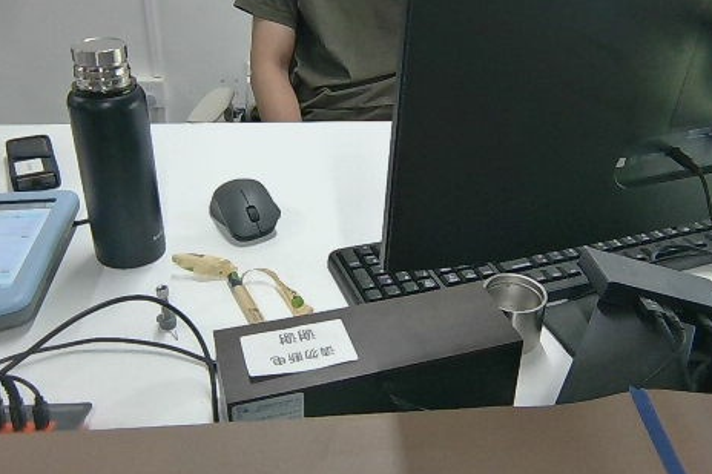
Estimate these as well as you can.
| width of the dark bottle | 68 millimetres |
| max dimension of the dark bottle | 228 millimetres |
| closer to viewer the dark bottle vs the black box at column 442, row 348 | The black box |
